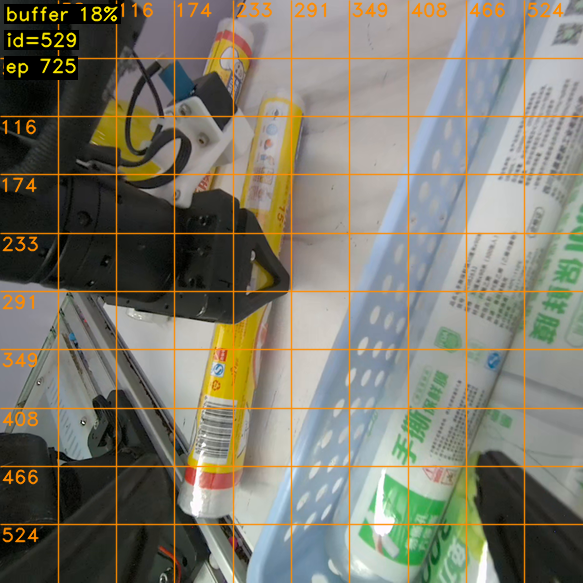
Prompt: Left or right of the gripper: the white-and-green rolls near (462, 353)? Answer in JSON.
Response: {"estimate": "right"}

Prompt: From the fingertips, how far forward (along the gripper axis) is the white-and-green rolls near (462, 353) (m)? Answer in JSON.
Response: {"estimate_m": 0.059}

